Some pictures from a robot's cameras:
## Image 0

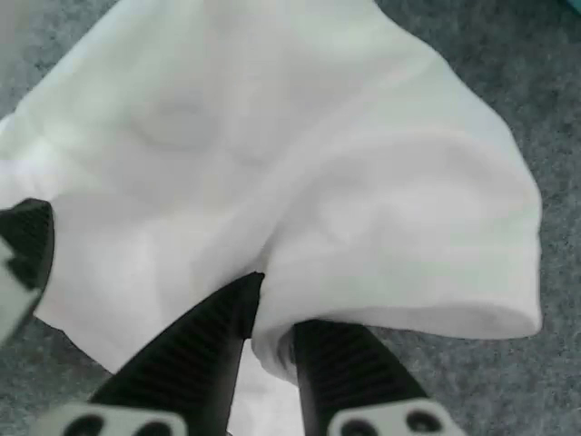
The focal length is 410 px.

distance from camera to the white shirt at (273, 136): 135 mm
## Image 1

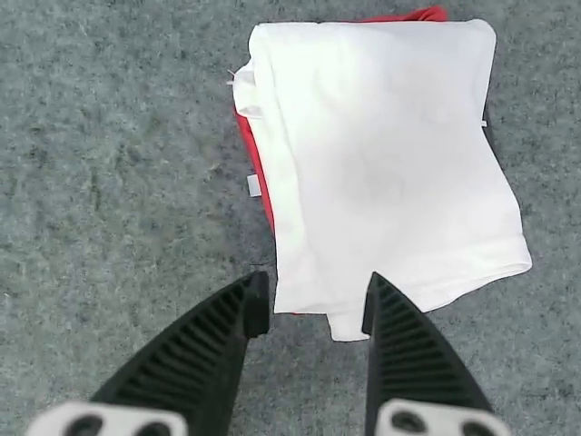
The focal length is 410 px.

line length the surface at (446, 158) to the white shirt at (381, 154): 39 mm
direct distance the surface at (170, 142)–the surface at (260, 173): 72 mm
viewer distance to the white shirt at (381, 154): 224 mm
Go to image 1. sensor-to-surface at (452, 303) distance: 305 mm
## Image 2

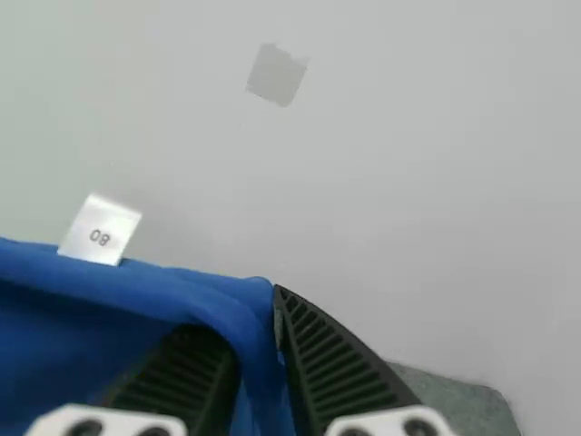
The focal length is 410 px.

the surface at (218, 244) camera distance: 580 mm
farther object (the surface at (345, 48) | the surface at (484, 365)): The surface at (484, 365)
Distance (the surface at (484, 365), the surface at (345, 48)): 556 mm
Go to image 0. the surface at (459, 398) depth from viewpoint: 206 mm
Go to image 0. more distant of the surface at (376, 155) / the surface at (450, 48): The surface at (450, 48)
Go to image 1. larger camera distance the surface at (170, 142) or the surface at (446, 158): The surface at (170, 142)
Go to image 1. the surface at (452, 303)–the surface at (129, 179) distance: 246 mm
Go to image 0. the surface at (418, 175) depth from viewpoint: 131 mm
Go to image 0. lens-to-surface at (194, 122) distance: 133 mm
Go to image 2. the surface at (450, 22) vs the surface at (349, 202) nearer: The surface at (450, 22)
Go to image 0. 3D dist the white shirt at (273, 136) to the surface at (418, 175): 49 mm
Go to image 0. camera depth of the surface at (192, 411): 78 mm
